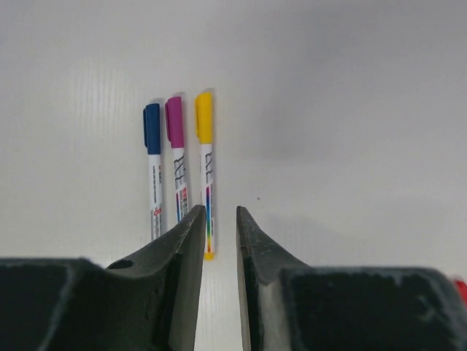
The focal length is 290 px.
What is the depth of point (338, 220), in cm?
25.3
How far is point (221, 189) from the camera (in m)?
0.248
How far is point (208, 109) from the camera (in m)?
0.237
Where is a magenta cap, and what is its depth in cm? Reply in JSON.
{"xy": [174, 116], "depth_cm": 23.6}
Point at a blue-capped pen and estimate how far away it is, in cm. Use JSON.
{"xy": [151, 113], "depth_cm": 23.3}
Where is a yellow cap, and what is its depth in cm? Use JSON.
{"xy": [203, 102], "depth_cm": 23.6}
